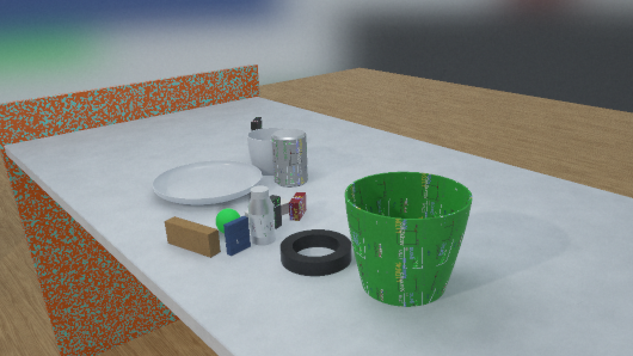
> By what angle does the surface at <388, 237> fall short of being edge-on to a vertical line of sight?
Roughly 7°.
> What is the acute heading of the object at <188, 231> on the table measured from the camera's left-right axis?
Roughly 34°.
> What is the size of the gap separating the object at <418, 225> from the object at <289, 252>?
Roughly 3 centimeters.
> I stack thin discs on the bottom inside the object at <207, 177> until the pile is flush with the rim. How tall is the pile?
Roughly 2 centimeters.
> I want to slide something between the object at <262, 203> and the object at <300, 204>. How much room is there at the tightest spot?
Roughly 7 centimeters.
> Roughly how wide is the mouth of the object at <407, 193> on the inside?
Roughly 17 centimeters.
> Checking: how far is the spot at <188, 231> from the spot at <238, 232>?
Roughly 8 centimeters.
